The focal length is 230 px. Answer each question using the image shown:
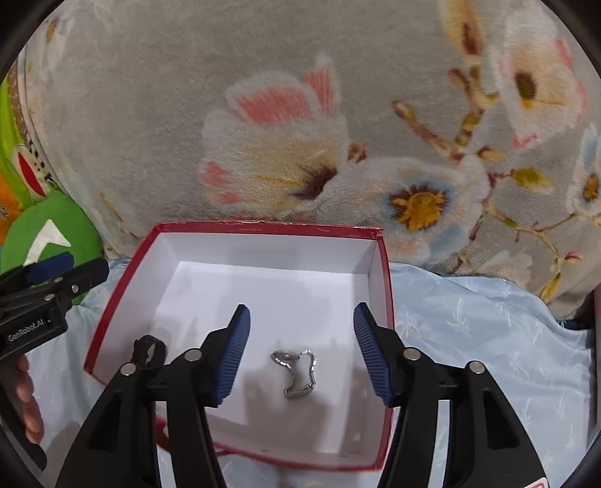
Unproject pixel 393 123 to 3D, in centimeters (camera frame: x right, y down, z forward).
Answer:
(8.2, -11.6, 17.6)

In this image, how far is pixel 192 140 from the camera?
21.5 centimetres

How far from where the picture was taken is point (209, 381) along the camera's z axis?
67mm

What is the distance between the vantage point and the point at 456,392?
0.196ft

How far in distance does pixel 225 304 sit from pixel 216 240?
0.09 meters

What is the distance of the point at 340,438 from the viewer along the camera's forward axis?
188 millimetres

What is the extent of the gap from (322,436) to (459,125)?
0.34 m

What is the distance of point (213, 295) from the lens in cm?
32.2

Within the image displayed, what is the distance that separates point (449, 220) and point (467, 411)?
0.825 feet

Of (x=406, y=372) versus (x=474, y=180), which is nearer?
(x=406, y=372)

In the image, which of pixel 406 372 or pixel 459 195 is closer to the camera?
pixel 406 372

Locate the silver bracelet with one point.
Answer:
[297,374]

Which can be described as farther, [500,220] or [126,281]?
[126,281]

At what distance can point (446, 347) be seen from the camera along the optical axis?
9.33 inches

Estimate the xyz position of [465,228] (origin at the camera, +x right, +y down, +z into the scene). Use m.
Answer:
(0.212, -0.032, 0.248)

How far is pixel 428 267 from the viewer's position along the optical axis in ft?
1.03

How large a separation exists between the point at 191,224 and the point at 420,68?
0.33m

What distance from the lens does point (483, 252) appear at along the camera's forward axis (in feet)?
0.88

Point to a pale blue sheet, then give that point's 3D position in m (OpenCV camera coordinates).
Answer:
(488, 338), at (0.256, 0.118, 0.226)
